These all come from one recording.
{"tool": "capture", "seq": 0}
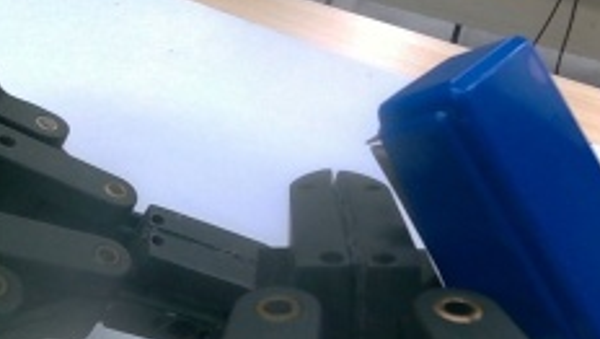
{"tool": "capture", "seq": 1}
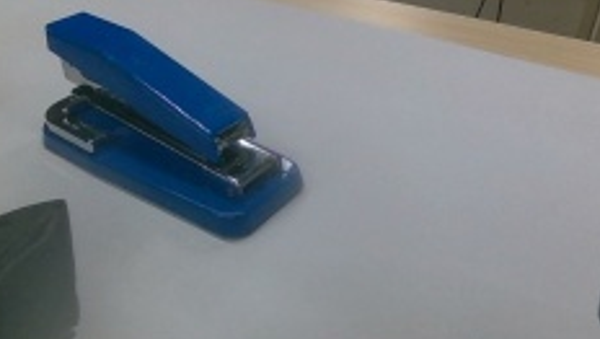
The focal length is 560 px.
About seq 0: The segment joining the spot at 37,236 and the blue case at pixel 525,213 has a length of 7.8 cm.
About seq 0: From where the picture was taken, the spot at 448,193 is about 7.4 cm away.
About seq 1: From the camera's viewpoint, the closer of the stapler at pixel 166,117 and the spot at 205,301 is the spot at 205,301.
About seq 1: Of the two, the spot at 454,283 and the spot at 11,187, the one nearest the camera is the spot at 454,283.
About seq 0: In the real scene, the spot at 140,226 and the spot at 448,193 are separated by 6.9 cm, point to point.
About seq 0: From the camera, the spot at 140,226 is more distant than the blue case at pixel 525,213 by 4.6 cm.
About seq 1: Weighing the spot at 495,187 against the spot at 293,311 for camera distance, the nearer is the spot at 293,311.
